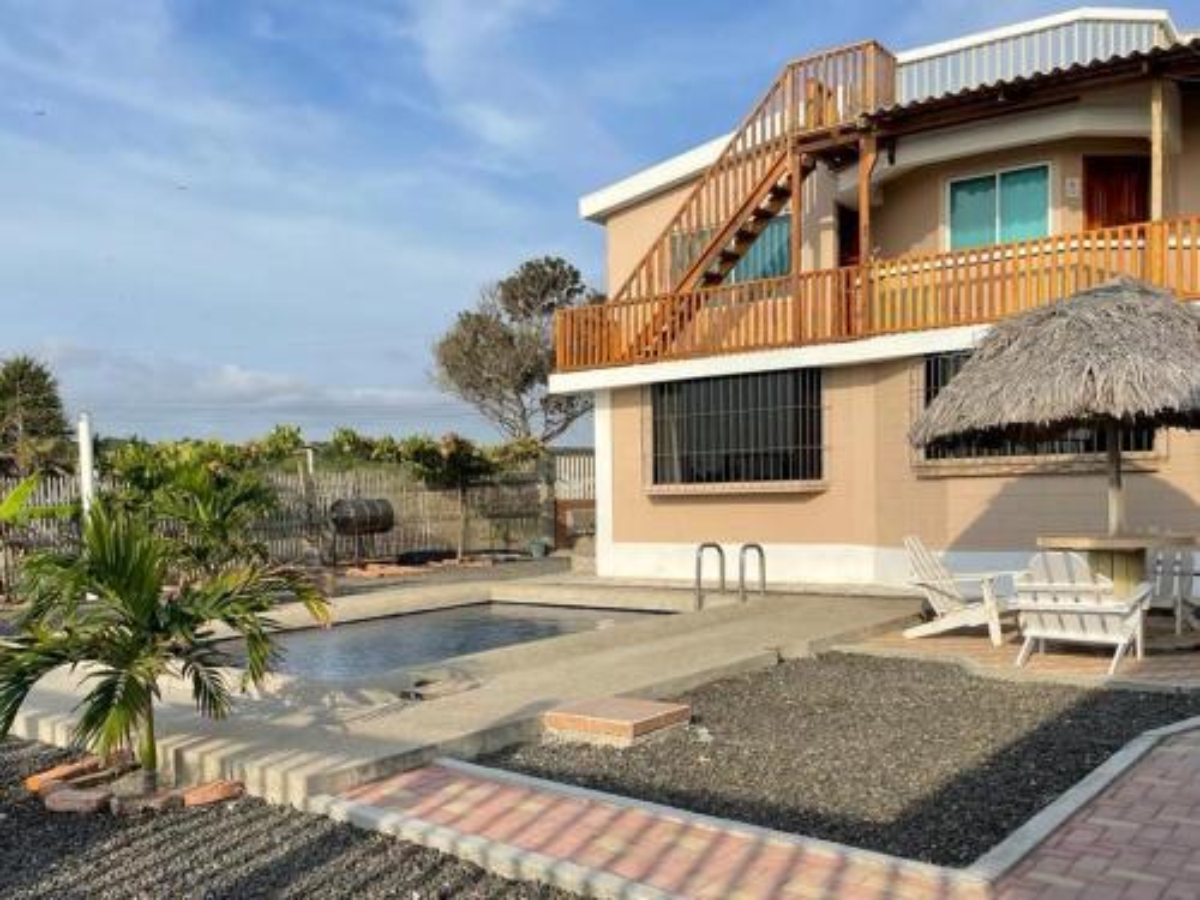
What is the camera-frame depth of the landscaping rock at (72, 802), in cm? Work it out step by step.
Edges: (42, 799), (108, 801)
Real size parallel to the image plane ≈ 34.2 cm
Size in the image = √((108 - 42)² + (801 - 799)²) = 66 px
Focal length ≈ 1090 px
Distance = focal length · real size / size in the image = 1090 · 34.2 / 66 = 564.8 cm
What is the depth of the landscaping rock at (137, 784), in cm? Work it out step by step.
Edges: (112, 784), (157, 781)
Real size parallel to the image plane ≈ 24.4 cm
Size in the image = √((157 - 112)² + (784 - 781)²) = 45 px
Distance = focal length · real size / size in the image = 1090 · 24.4 / 45 = 591.0 cm
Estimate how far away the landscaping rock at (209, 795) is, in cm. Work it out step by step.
Edges: (181, 799), (243, 786)
Real size parallel to the image plane ≈ 32.6 cm
Size in the image = √((243 - 181)² + (799 - 786)²) = 63 px
Distance = focal length · real size / size in the image = 1090 · 32.6 / 63 = 564.0 cm
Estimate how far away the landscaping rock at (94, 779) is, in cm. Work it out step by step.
Edges: (70, 782), (125, 771)
Real size parallel to the image plane ≈ 30.8 cm
Size in the image = √((125 - 70)² + (782 - 771)²) = 56 px
Distance = focal length · real size / size in the image = 1090 · 30.8 / 56 = 599.5 cm
